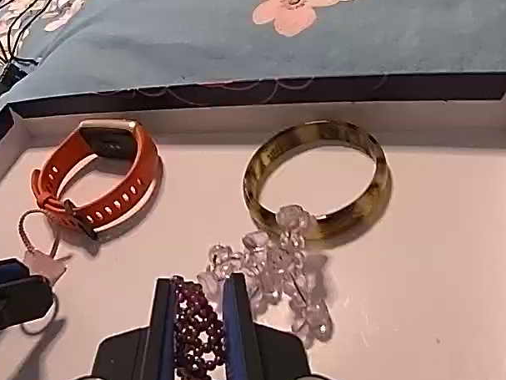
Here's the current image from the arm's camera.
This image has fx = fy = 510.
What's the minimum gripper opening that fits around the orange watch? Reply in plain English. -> Looks like 6.5 cm.
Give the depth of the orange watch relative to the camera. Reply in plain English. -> That's 26.9 cm.
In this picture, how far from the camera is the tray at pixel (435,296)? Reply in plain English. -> That's 15.8 cm.
